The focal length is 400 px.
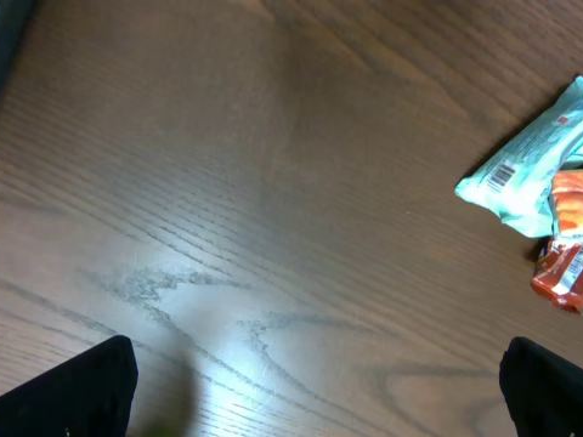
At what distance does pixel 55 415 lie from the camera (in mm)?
71

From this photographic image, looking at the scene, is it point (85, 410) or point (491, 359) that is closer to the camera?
point (85, 410)

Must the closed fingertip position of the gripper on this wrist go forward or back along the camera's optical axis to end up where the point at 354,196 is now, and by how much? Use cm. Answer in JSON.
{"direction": "forward", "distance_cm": 20.1}

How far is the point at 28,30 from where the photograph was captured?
0.266 metres

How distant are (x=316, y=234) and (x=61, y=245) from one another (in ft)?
0.602

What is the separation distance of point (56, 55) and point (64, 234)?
0.399 feet

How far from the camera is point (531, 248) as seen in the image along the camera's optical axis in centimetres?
31.2

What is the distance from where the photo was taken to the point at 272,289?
30.6cm

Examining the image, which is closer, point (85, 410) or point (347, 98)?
point (85, 410)

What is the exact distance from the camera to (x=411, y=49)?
11.02 inches

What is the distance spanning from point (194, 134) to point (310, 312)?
160 mm

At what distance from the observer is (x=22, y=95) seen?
0.272 m

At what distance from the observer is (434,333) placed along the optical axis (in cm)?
32.0

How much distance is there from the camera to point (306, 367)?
31.9cm

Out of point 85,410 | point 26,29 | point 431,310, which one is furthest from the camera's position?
point 431,310

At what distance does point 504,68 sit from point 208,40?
21.8cm

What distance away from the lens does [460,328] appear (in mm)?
321

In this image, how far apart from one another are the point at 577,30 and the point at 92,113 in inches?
14.16

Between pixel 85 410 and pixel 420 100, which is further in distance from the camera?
pixel 420 100

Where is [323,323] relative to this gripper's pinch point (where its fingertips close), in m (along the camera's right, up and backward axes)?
(0.021, -0.050, -0.218)

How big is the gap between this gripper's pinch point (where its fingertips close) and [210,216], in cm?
21.1

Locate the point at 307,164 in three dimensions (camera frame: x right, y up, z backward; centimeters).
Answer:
(1.3, 4.0, -29.1)

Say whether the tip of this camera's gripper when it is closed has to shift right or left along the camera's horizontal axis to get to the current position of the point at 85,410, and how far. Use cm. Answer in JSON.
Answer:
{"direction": "left", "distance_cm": 4.7}

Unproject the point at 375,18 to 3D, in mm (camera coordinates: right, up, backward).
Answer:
(60, 142, -275)

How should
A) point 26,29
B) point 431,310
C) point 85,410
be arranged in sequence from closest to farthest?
point 85,410 < point 26,29 < point 431,310

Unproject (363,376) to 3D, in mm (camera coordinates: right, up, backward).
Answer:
(60, -132, -323)

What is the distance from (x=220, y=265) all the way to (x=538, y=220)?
234mm
